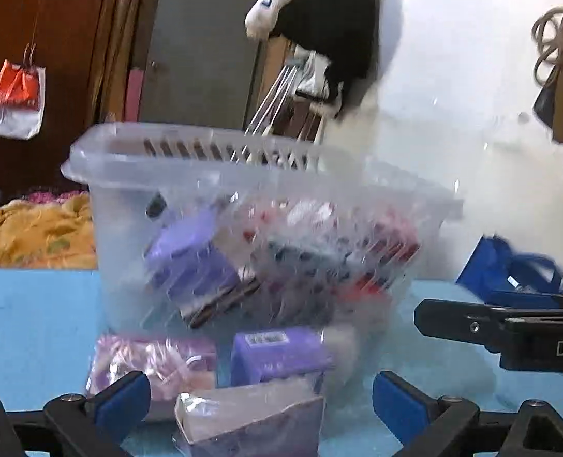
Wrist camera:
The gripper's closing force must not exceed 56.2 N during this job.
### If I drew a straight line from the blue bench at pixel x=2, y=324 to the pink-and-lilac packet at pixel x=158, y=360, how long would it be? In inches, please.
5.8 inches

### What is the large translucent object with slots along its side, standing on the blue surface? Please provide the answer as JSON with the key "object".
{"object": "plastic basket"}

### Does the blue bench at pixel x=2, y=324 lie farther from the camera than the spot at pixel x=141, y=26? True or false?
false

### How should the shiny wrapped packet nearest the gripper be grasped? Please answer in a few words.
Gently, by its opposite sides.

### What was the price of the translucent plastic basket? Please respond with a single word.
Unknown

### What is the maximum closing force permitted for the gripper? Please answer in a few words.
56.2 N at most.

